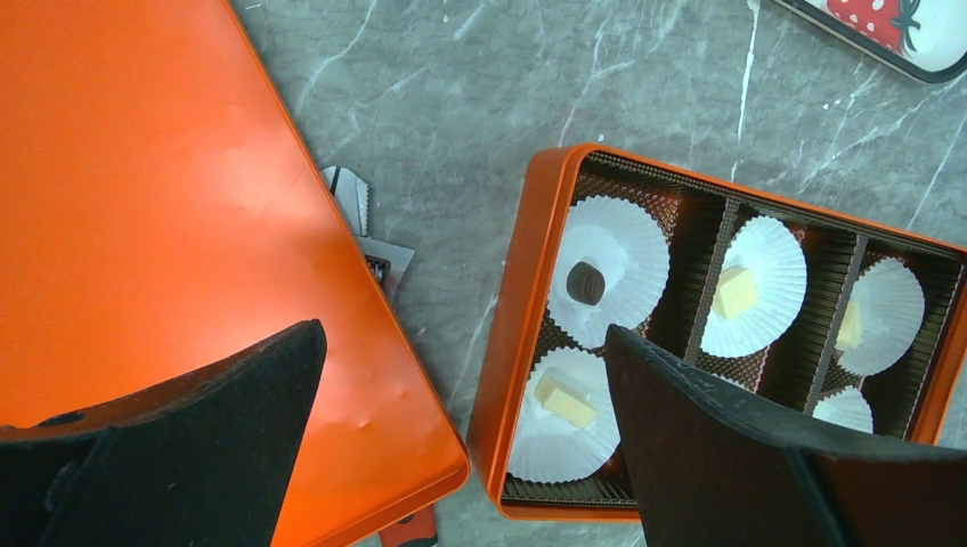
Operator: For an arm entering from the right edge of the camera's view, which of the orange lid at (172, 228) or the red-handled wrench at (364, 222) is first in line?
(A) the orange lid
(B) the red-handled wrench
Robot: (B)
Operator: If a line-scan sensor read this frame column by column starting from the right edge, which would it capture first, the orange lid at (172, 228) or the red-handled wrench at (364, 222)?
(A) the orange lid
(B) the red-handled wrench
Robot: (B)
